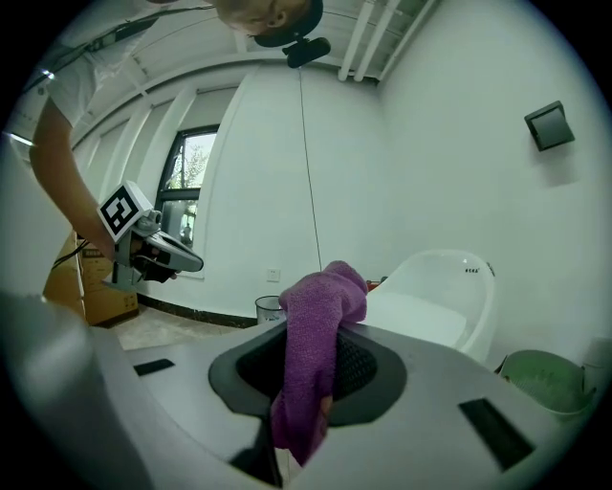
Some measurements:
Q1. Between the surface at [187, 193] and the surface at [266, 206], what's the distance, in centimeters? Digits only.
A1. 97.7

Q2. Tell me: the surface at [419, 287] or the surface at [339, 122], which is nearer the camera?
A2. surface at [419, 287]

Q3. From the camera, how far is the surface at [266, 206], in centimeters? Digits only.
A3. 103.1

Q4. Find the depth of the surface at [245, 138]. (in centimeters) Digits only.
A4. 108.3

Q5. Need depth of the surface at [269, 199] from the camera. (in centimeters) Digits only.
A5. 104.1

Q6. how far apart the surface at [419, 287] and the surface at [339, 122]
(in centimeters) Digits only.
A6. 170.1

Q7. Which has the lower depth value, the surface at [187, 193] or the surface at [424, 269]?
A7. surface at [424, 269]

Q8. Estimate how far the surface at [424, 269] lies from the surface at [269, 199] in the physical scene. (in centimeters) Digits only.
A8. 103.6

